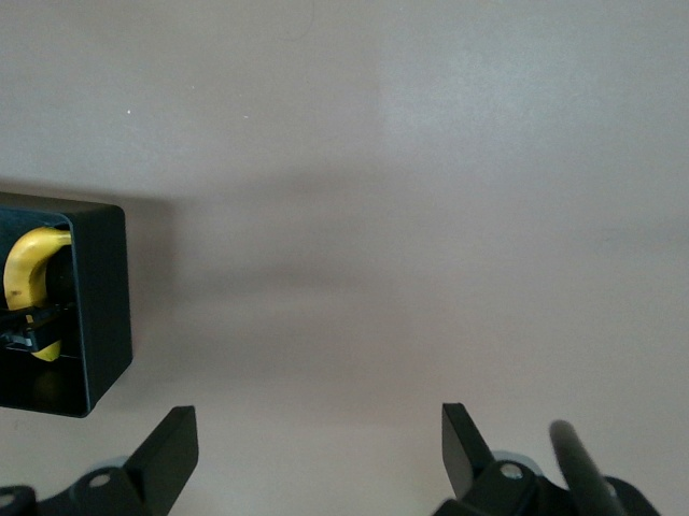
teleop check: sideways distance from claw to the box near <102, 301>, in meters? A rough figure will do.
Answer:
Compared with the fingertips, the box near <102, 301> sits off to the side by 0.27 m to the left.
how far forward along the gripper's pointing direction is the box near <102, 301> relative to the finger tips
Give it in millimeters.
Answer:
Along the gripper's pointing direction, the box near <102, 301> lies ahead of the fingertips by 319 mm.
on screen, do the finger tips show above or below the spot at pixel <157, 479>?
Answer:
In the 2D image, the finger tips are above the spot at pixel <157, 479>.
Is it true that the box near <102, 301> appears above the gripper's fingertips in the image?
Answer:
Yes.
